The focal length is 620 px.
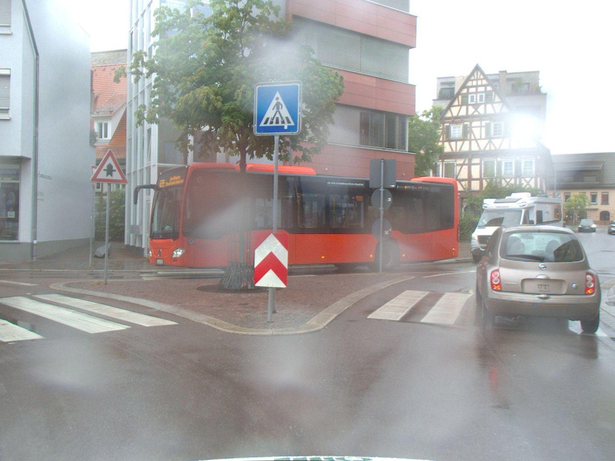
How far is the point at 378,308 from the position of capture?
34.9 ft

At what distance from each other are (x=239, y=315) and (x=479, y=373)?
11.5 feet

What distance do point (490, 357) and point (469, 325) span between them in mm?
1860

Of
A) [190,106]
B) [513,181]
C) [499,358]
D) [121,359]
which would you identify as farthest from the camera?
[513,181]

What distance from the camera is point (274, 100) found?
998 cm

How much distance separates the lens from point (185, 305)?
1061cm

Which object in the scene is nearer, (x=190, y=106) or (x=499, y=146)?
(x=190, y=106)

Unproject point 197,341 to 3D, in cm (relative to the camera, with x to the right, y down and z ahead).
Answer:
(-139, 134, 782)

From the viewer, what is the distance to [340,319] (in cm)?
954

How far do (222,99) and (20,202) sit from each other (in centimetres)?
1294

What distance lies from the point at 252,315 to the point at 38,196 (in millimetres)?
15492

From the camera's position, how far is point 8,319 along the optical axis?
9555 mm

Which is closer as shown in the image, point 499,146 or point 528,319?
point 528,319

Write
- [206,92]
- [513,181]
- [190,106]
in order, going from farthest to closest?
[513,181] → [190,106] → [206,92]

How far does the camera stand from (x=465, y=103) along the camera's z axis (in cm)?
5047

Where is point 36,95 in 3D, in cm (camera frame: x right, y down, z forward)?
(-956, -453, 2161)

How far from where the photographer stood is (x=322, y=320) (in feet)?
29.6

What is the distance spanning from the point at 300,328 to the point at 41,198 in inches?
655

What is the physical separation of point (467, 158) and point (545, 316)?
43508 mm

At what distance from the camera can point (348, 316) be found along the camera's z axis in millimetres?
9055

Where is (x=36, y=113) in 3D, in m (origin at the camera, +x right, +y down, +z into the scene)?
(-9.56, -3.93, 21.62)

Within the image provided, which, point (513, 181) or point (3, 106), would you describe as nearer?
point (3, 106)

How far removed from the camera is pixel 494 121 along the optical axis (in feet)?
162
